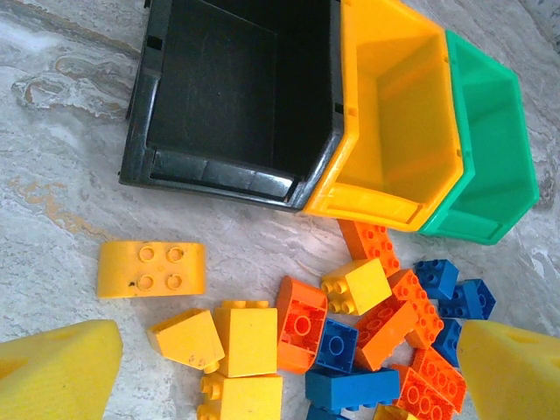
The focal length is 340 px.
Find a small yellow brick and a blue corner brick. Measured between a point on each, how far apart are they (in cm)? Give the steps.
Small yellow brick: at (185, 339), depth: about 18.7 cm
Blue corner brick: at (438, 275), depth: about 30.9 cm
Gap in the image plane: about 19.4 cm
Depth gap = 30.9 - 18.7 = 12.2 cm
Distance = sqrt(gap in the image plane^2 + depth gap^2) = sqrt(19.4^2 + 12.2^2) = 22.9 cm
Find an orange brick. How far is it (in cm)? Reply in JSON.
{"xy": [429, 363], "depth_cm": 29.9}
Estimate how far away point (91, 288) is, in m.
0.197
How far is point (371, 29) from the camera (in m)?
0.296
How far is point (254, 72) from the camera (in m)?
0.284
